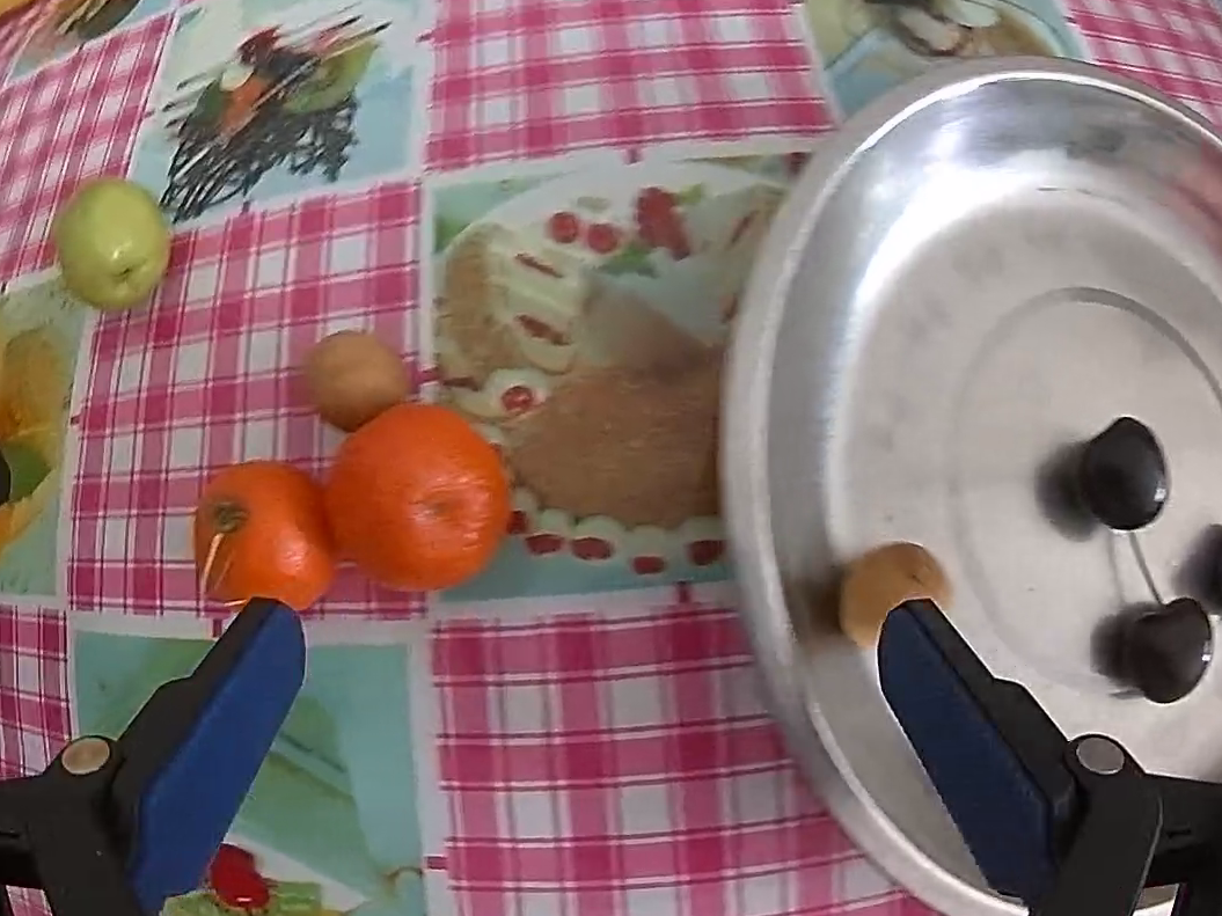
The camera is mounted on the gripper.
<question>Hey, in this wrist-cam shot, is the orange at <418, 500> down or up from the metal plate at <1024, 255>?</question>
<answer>Down</answer>
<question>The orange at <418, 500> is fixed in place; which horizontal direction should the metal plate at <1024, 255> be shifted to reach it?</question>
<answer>Left</answer>
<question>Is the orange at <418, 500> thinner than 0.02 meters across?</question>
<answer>No</answer>
